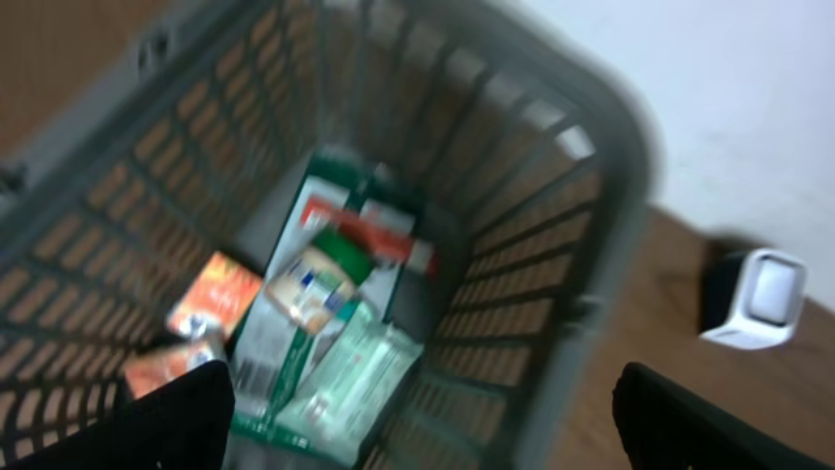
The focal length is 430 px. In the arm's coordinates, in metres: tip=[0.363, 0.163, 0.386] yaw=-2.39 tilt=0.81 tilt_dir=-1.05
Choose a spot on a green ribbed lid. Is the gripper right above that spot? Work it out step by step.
Green ribbed lid: pixel (337, 247)
Spot straight below the gripper: (334, 381)
Offset right in the picture ≈ -0.008 m
Offset up in the picture ≈ 0.120 m
Picture right, in the arm's axes = (cos(yaw), sin(yaw)) = (cos(-2.39), sin(-2.39)) = (-0.731, -0.683)
Picture up, in the arm's axes = (-sin(yaw), cos(yaw)) = (0.683, -0.731)
Move = offset right × picture right + offset up × picture up = -0.008 × (-0.731, -0.683) + 0.120 × (0.683, -0.731) = (0.088, -0.082) m
Target = tip + move = (0.363, 0.163) + (0.088, -0.082) = (0.451, 0.081) m
Distance to move = √(0.088² + (-0.082)²) = 0.120 m
Lined up (within 0.02 m)? 0.120 ≥ 0.02, so no
